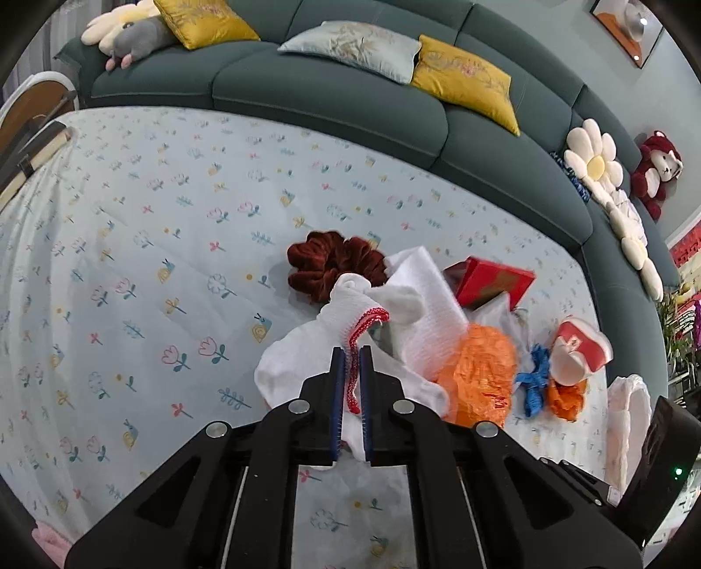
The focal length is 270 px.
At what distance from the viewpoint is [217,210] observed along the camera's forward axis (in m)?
0.23

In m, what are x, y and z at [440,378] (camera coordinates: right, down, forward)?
(0.066, 0.070, 0.184)

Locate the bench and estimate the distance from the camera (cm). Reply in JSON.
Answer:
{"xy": [132, 263], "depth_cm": 17.8}

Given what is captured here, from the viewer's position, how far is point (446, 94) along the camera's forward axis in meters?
0.69

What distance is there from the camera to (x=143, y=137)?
25.0 centimetres

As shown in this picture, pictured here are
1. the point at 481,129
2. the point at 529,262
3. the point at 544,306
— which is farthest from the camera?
the point at 481,129

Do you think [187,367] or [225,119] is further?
[225,119]

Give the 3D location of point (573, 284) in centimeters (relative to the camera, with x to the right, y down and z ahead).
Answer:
(38.6, 0.1, 35.2)

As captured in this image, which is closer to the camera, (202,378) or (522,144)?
(202,378)

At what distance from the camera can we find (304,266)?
203mm

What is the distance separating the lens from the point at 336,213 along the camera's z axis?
267 mm

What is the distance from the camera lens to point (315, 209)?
261 mm

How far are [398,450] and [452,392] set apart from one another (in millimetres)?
129

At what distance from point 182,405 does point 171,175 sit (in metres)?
0.24

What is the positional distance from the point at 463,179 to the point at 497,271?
0.58 metres

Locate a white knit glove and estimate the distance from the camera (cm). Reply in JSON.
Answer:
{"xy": [302, 363], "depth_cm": 15.1}

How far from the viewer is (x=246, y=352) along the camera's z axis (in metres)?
0.18

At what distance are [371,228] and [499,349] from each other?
0.17 m

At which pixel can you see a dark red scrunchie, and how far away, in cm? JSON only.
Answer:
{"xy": [324, 263], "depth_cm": 20.9}

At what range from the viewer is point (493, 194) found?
2.326 ft
